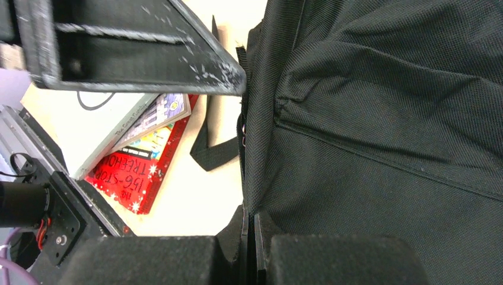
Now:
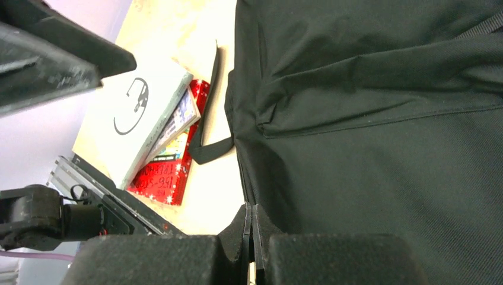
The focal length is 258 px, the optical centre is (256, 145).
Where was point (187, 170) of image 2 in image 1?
[163, 174]
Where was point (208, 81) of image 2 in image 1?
hidden
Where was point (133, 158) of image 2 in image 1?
[96, 145]
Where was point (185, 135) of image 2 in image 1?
[167, 130]
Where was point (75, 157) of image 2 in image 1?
[23, 110]
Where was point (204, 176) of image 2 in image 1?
[183, 186]
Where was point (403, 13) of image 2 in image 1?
out of view
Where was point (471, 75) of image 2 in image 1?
out of view
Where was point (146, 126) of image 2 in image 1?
[119, 109]
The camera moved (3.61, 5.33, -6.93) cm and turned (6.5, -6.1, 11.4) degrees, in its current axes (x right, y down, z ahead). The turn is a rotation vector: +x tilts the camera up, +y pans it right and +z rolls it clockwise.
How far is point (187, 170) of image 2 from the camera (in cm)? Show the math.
Same point in image 1: (163, 174)
Lens distortion: small
Without the rotation = (163, 174) rotated by (-6.5, 6.1, -11.4) degrees = (201, 218)
Parallax in y = 218 − 170 = 48 px
Pixels from centre = 218 − 145 = 73 px
Depth = (focal length × move down − pixels from centre × move ahead) / parallax = (258 × 5.33 − 73 × (-6.93)) / 48 = (1375.14 − (-505.89)) / 48 = 1881.03 / 48 = 39.2 cm
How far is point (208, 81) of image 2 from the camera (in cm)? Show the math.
Same point in image 1: hidden, so can't triangulate
Estimated depth ≈ 42.8 cm
